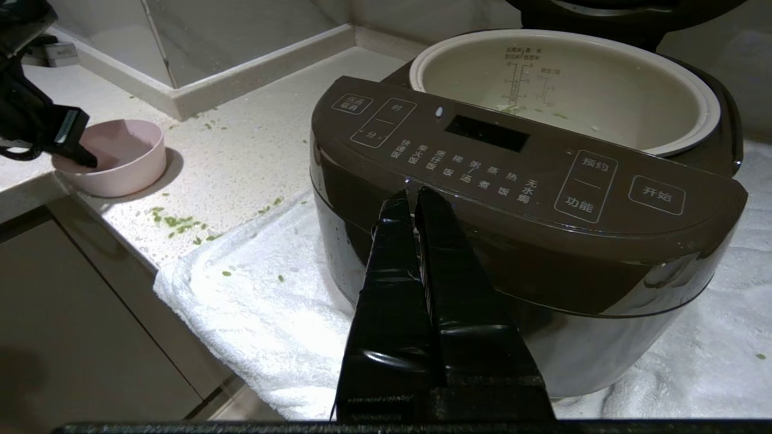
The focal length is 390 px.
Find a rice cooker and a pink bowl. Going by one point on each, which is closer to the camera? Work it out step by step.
Rice cooker: at (569, 133), depth ≈ 20.1 cm
Pink bowl: at (124, 140), depth ≈ 52.9 cm
Depths: 20.1 < 52.9
Answer: rice cooker
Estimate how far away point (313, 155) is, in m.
0.23
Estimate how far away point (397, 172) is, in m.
0.19
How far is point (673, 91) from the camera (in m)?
0.33
